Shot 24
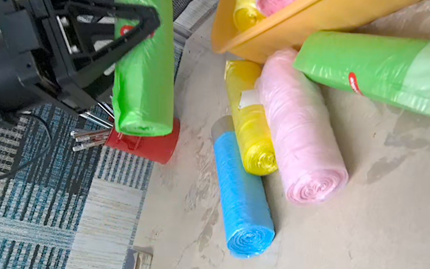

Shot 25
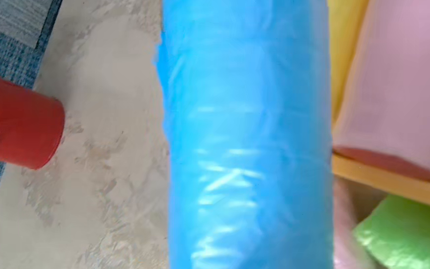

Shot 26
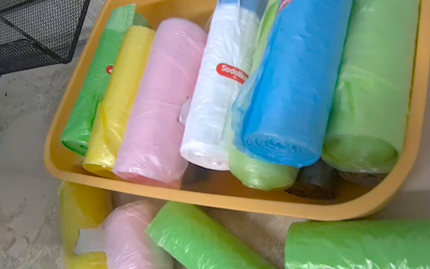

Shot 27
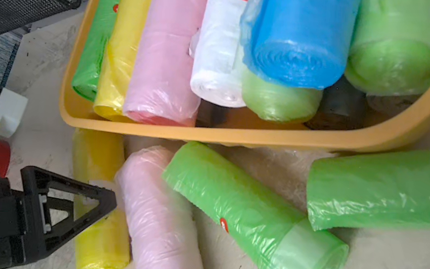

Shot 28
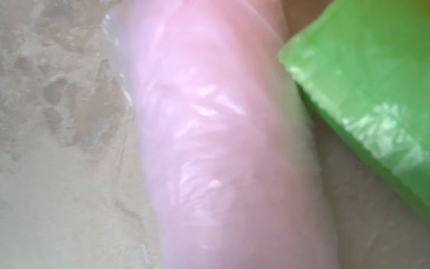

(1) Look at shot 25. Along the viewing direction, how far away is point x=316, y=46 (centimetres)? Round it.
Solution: 8
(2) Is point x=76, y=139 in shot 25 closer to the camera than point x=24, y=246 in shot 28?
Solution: No
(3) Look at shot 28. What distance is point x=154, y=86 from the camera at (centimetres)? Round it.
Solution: 10
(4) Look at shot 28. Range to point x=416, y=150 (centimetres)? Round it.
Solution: 8
